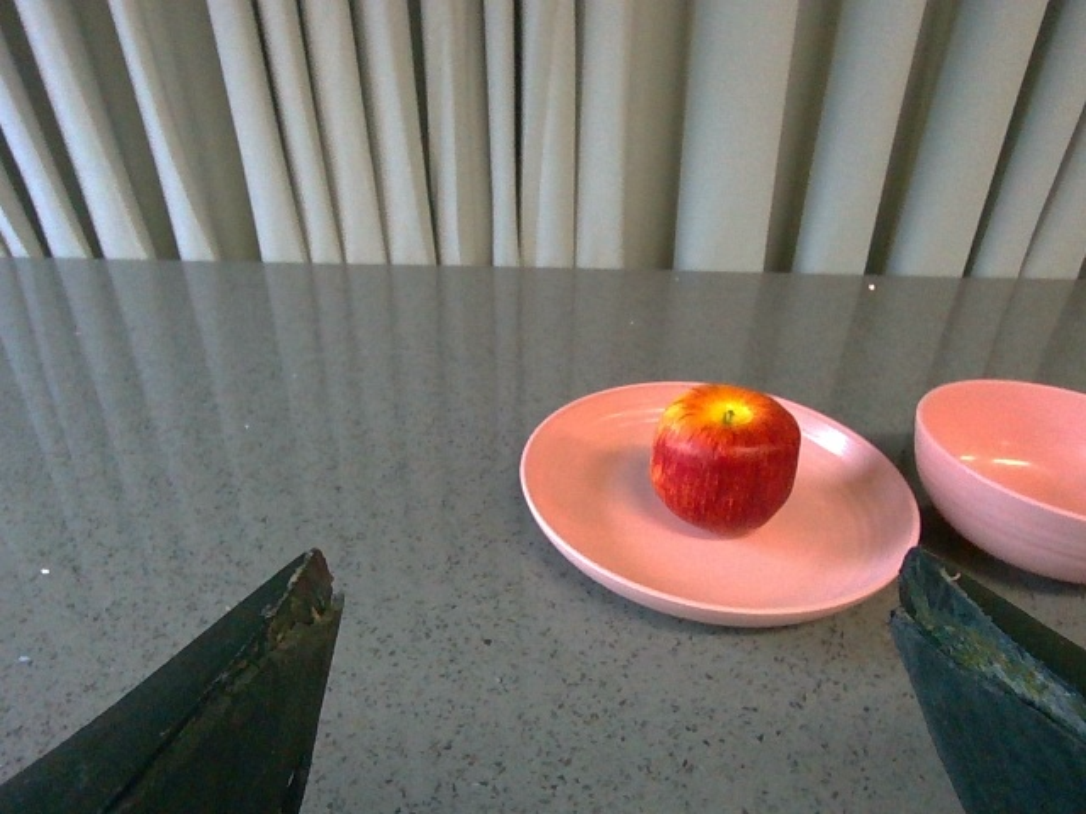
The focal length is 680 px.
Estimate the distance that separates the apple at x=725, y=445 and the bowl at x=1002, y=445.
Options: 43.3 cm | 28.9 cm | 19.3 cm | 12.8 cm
19.3 cm
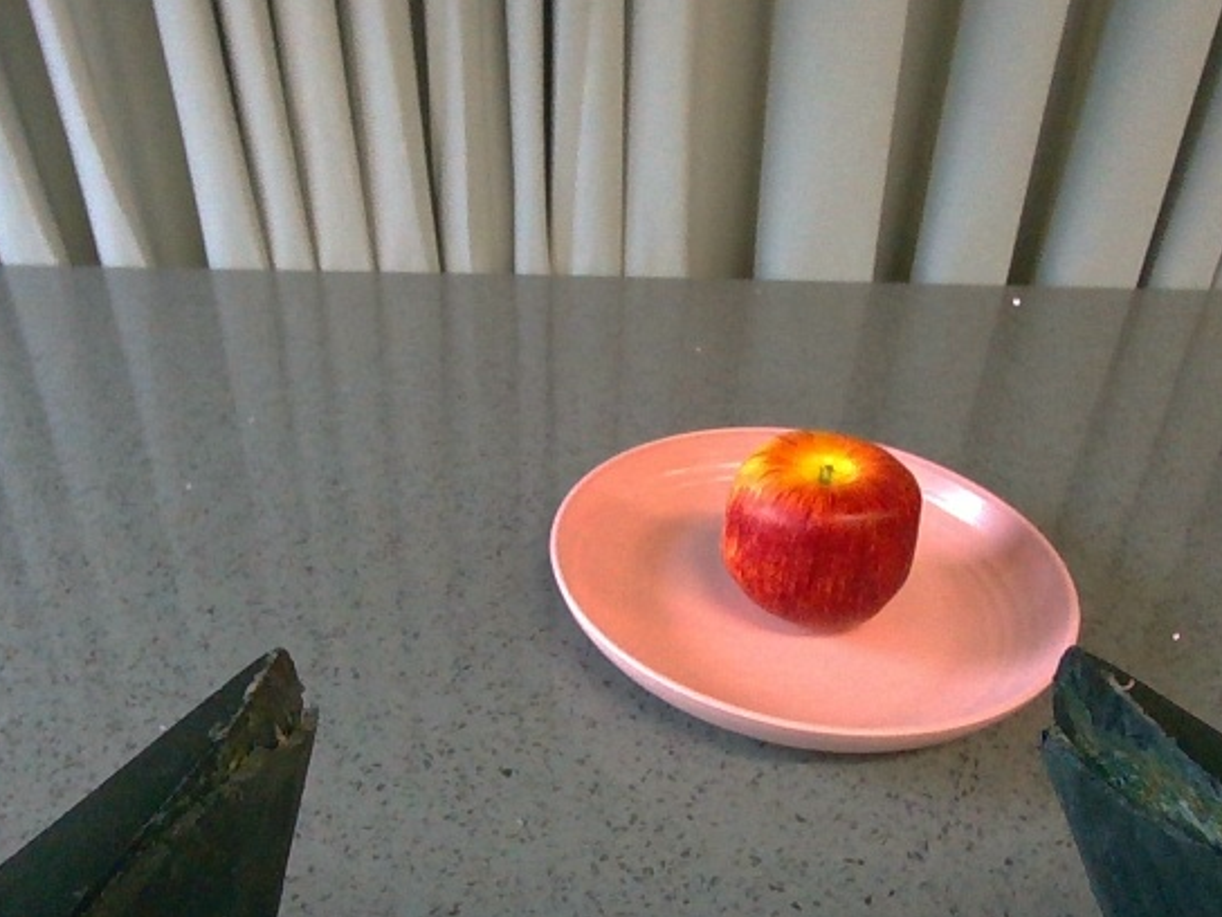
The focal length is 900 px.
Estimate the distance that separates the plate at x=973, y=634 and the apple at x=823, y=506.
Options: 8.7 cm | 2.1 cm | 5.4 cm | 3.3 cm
8.7 cm
